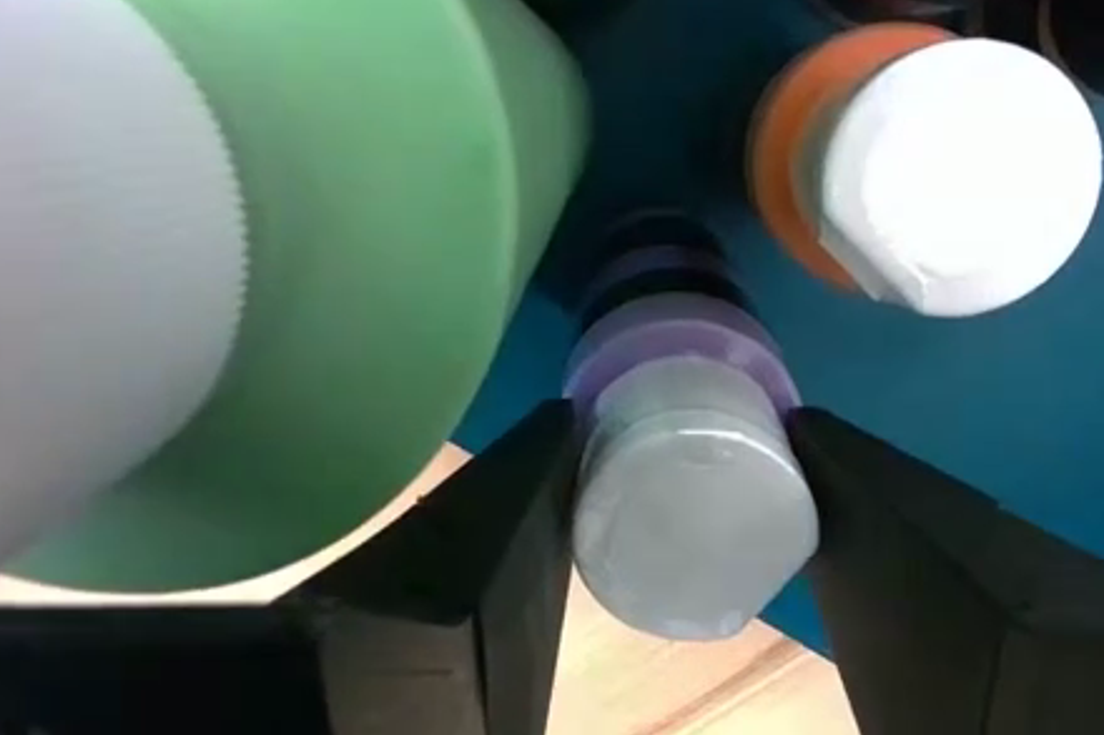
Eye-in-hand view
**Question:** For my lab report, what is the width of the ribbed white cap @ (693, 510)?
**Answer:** 2.5 centimetres

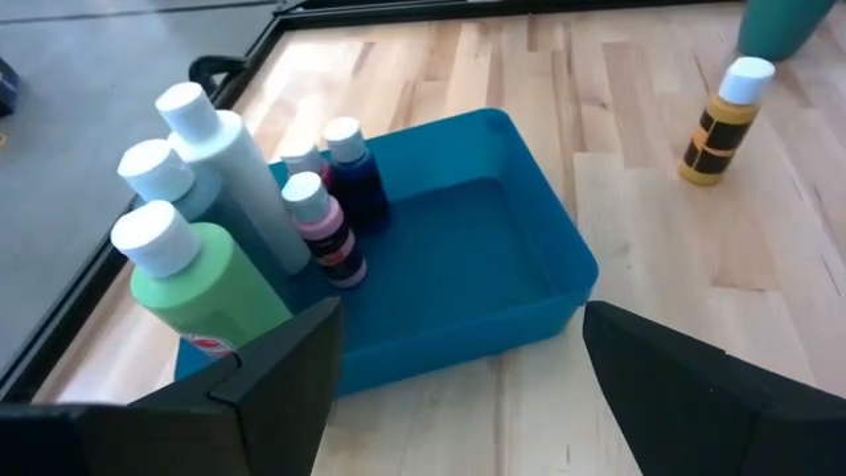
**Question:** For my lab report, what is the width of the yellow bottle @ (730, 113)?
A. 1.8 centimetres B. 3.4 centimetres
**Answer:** B. 3.4 centimetres

